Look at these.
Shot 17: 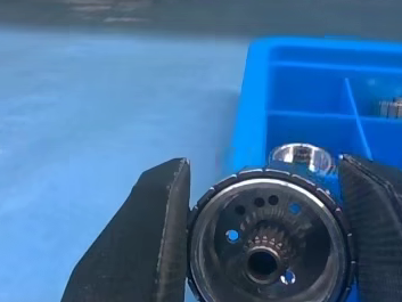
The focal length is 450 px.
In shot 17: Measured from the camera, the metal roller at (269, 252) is 3.4 inches away.
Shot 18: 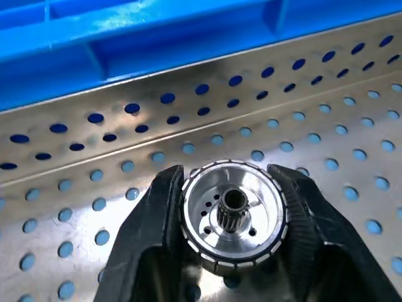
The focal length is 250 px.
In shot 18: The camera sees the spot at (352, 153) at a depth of 4.8 inches.
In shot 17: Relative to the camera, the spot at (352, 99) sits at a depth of 10.8 inches.
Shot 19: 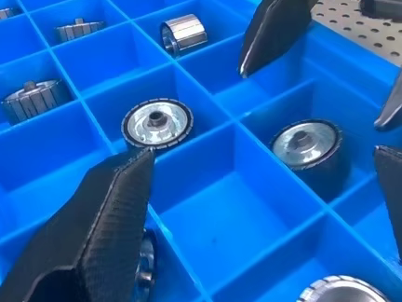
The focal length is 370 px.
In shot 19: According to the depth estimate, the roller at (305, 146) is 6.7 inches from the camera.
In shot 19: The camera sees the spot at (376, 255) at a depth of 4.9 inches.
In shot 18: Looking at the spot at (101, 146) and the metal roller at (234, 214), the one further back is the spot at (101, 146).
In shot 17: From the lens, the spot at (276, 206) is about 3.5 inches away.
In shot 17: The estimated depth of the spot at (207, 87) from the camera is 14.7 inches.
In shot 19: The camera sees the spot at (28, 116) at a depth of 8.3 inches.
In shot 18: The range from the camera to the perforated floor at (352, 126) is 5.1 inches.
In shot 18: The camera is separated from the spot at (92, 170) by 4.8 inches.
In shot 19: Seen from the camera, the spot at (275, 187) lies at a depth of 6.4 inches.
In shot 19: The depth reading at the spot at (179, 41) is 9.0 inches.
